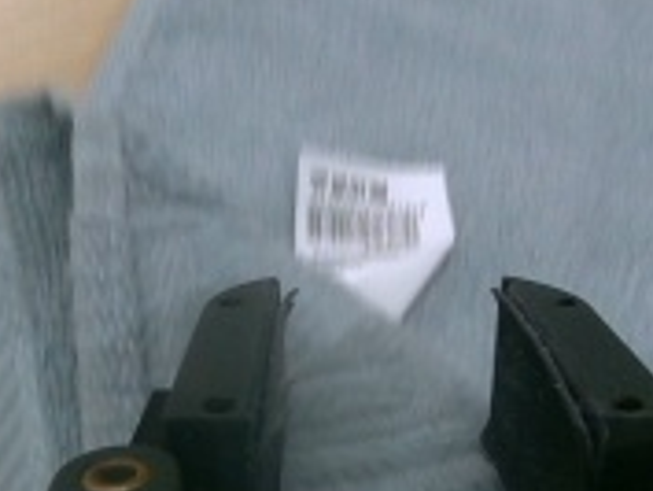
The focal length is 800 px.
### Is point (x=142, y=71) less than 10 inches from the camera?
Yes

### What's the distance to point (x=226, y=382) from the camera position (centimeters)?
Approx. 7.8 centimeters

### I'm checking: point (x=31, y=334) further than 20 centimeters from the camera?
No

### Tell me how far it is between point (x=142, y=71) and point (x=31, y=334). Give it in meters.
Approx. 0.066 meters

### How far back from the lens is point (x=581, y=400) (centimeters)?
Approx. 7.6 centimeters

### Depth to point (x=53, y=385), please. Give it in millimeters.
Approx. 101 millimeters

